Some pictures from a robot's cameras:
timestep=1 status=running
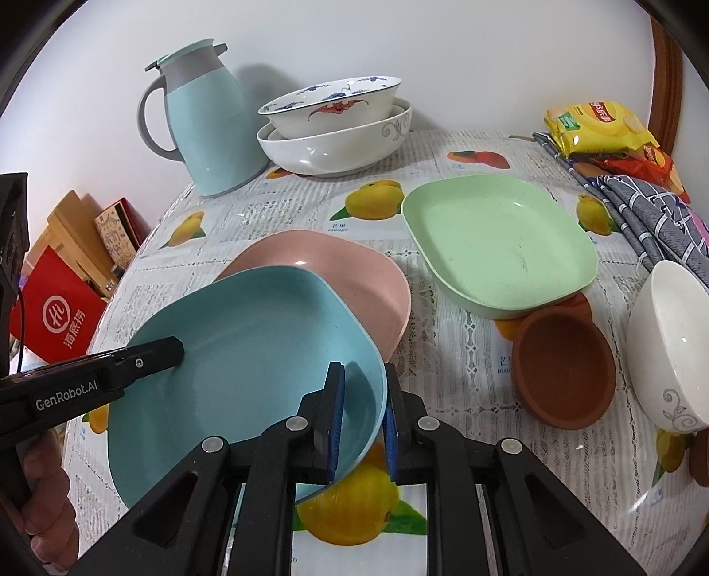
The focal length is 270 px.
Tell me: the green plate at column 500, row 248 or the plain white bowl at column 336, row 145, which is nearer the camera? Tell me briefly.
It's the green plate.
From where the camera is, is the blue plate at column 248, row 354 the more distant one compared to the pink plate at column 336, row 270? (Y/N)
N.
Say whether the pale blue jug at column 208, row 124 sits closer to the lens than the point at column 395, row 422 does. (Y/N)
N.
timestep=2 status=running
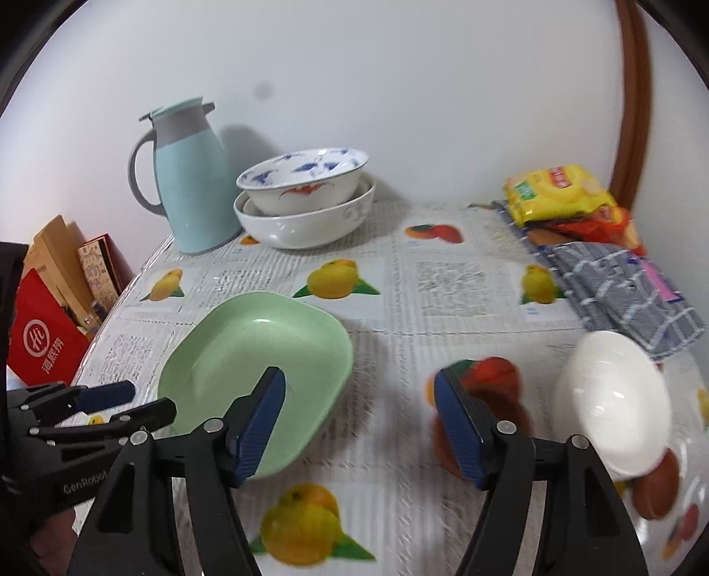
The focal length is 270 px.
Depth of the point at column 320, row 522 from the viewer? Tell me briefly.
Roughly 13.3 centimetres.
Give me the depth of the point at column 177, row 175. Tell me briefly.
The camera is 29.0 centimetres from the point at column 177, row 175.
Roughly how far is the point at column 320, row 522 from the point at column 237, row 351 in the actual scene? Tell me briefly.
15.6 centimetres
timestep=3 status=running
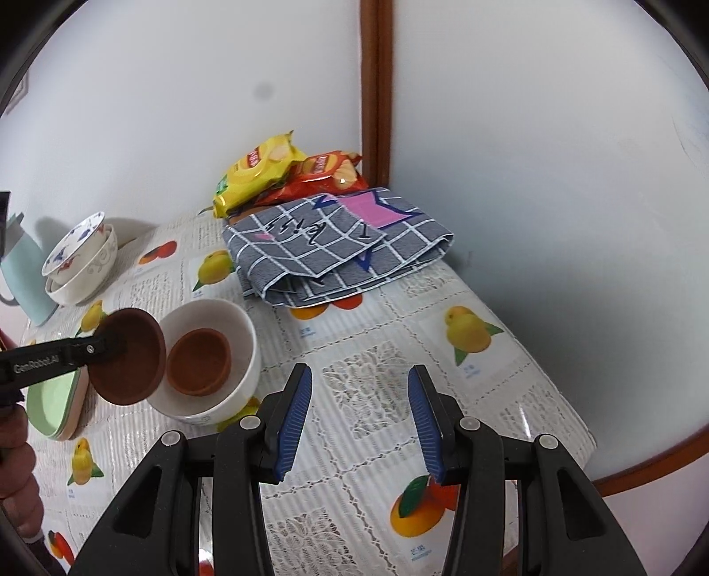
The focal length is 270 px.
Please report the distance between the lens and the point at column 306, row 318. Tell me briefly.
That's 29.6 centimetres.
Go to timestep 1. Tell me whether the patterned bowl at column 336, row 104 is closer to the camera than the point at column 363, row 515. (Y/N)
N.
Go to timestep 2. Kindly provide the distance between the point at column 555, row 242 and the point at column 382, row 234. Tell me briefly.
Roughly 27.2 centimetres.
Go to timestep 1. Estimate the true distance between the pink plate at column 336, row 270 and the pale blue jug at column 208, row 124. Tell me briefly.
The distance is about 28.5 centimetres.
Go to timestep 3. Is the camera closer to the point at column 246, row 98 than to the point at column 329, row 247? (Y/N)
N.
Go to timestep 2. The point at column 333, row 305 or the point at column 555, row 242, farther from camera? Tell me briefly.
The point at column 555, row 242 is the farther one.
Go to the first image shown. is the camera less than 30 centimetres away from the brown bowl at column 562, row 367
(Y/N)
Y.
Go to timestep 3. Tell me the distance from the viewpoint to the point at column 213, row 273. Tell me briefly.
34.8 centimetres or so.
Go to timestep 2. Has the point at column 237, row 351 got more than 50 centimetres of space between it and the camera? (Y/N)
N.
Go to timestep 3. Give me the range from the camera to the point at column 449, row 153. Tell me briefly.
Roughly 41.4 centimetres.
